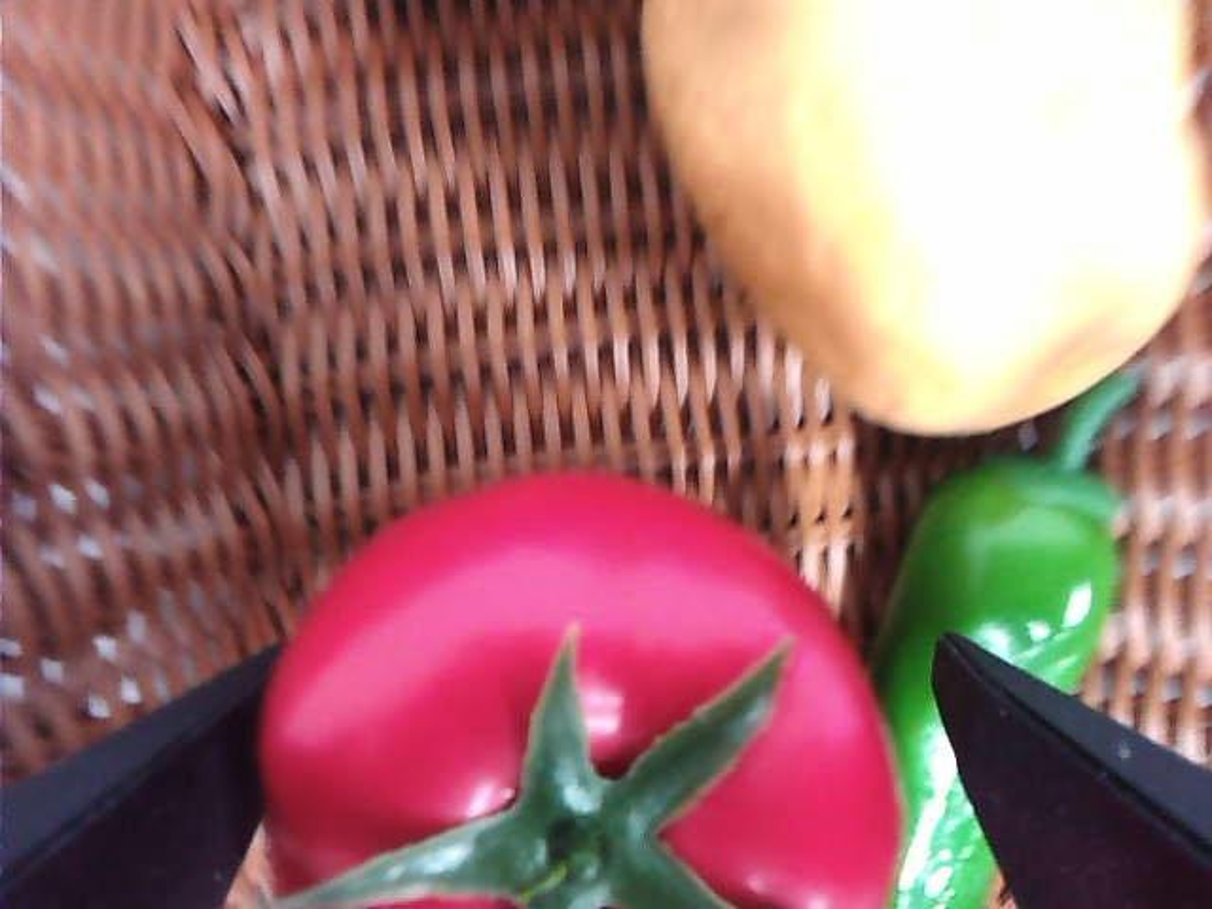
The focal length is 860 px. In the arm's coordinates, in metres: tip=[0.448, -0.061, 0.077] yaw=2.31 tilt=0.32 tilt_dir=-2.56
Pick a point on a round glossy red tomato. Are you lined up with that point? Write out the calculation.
Round glossy red tomato: pixel (567, 709)
Spot straight below the gripper: (627, 662)
Error right in the image ≈ -0.009 m
Error up in the image ≈ 0.004 m
Image right, in the arm's axes = (cos(yaw), sin(yaw)) = (cos(2.31), sin(2.31)) = (-0.674, 0.739)
Image up, in the arm's axes = (-sin(yaw), cos(yaw)) = (-0.739, -0.674)
Move = error right · image right + error up · image up = -0.009 · (-0.674, 0.739) + 0.004 · (-0.739, -0.674) = (0.003, -0.009) m
Goal = tip + move = (0.448, -0.061) + (0.003, -0.009) = (0.451, -0.070) m
Distance to move = √(0.003² + (-0.009)²) = 0.009 m
Lined up (within 0.02 m)? 0.009 < 0.02, so yes
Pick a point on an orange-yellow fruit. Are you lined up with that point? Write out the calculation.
Orange-yellow fruit: pixel (926, 192)
Spot straight below the gripper: (627, 662)
Error right in the image ≈ 0.035 m
Error up in the image ≈ 0.062 m
Image right, in the arm's axes = (cos(yaw), sin(yaw)) = (cos(2.31), sin(2.31)) = (-0.674, 0.739)
Image up, in the arm's axes = (-sin(yaw), cos(yaw)) = (-0.739, -0.674)
Move = error right · image right + error up · image up = 0.035 · (-0.674, 0.739) + 0.062 · (-0.739, -0.674) = (-0.069, -0.016) m
Goal = tip + move = (0.448, -0.061) + (-0.069, -0.016) = (0.379, -0.077) m
Distance to move = √((-0.069)² + (-0.016)²) = 0.071 m
Lined up (within 0.02 m)? 0.071 ≥ 0.02, so no
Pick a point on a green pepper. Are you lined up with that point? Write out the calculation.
Green pepper: pixel (997, 623)
Spot straight below the gripper: (627, 662)
Error right in the image ≈ 0.058 m
Error up in the image ≈ 0.003 m
Image right, in the arm's axes = (cos(yaw), sin(yaw)) = (cos(2.31), sin(2.31)) = (-0.674, 0.739)
Image up, in the arm's axes = (-sin(yaw), cos(yaw)) = (-0.739, -0.674)
Move = error right · image right + error up · image up = 0.058 · (-0.674, 0.739) + 0.003 · (-0.739, -0.674) = (-0.041, 0.041) m
Goal = tip + move = (0.448, -0.061) + (-0.041, 0.041) = (0.407, -0.020) m
Distance to move = √((-0.041)² + 0.041²) = 0.058 m
Lined up (within 0.02 m)? 0.058 ≥ 0.02, so no
